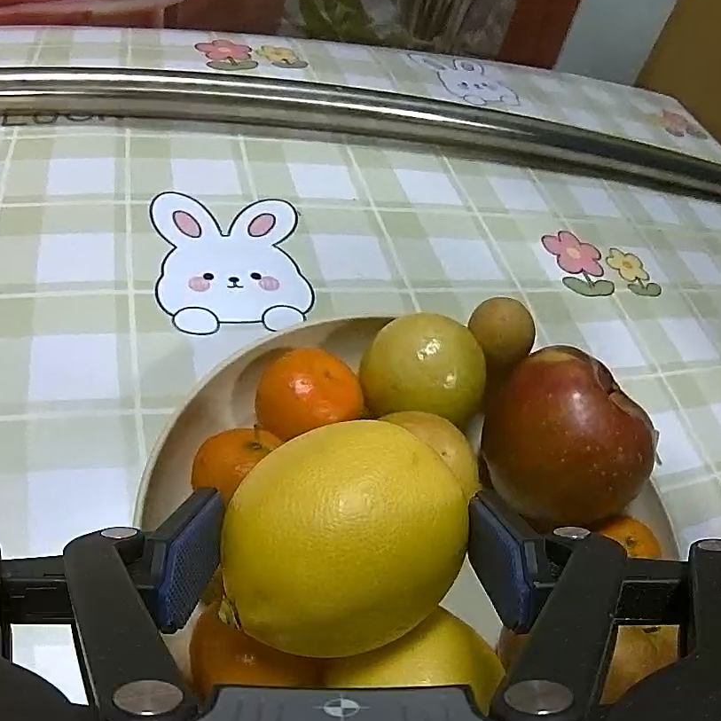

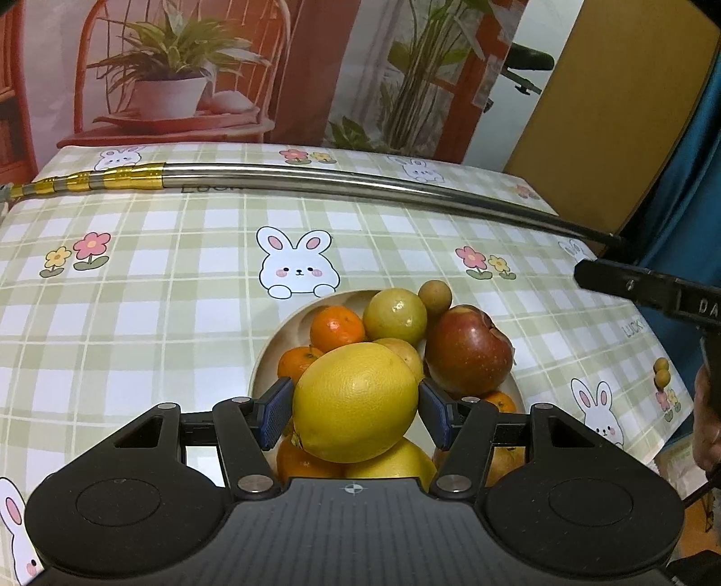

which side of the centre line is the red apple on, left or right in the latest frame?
right

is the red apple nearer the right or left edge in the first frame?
right

